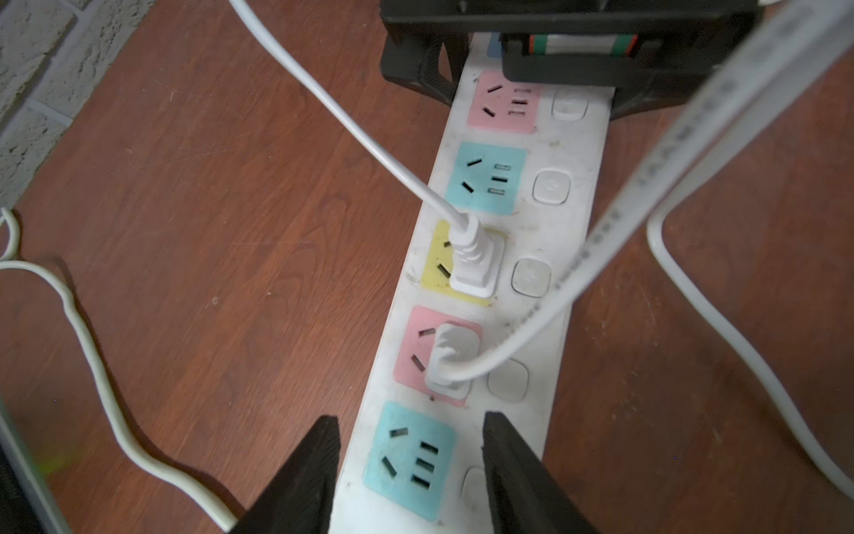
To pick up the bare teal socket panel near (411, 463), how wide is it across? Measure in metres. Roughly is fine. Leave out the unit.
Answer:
0.03
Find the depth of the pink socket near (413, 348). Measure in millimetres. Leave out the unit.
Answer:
132
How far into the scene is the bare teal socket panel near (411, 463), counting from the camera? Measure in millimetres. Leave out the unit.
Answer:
121
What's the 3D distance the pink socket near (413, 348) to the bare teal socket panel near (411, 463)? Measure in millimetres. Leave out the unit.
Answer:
42
